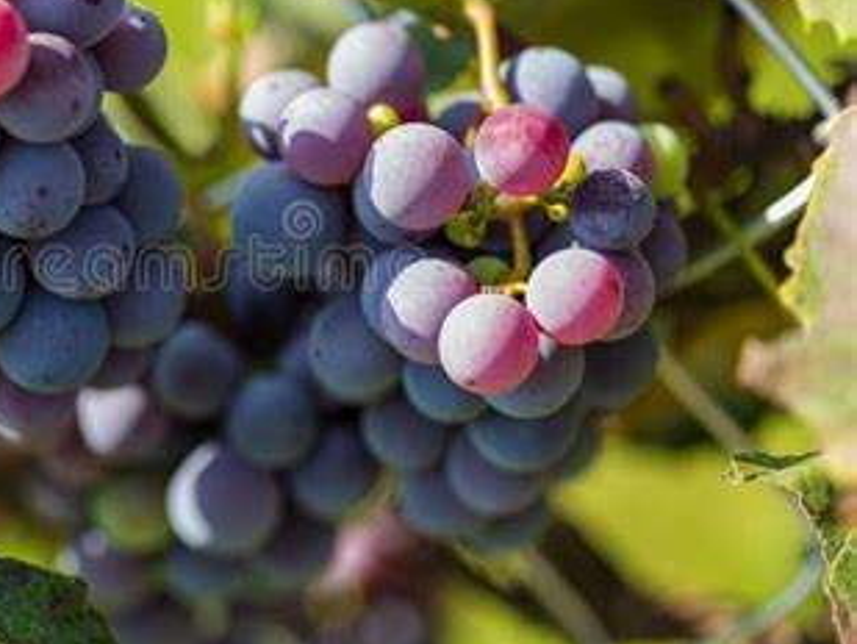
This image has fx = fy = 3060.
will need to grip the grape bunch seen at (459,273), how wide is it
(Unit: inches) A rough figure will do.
Approx. 3 inches
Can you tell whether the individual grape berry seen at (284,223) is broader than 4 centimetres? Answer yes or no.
No
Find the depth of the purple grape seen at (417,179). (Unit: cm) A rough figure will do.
Approx. 46 centimetres
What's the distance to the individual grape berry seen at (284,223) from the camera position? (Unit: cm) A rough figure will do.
Approx. 49 centimetres
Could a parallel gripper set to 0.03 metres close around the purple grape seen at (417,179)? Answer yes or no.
Yes
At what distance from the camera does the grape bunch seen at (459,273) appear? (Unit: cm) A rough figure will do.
Approx. 47 centimetres
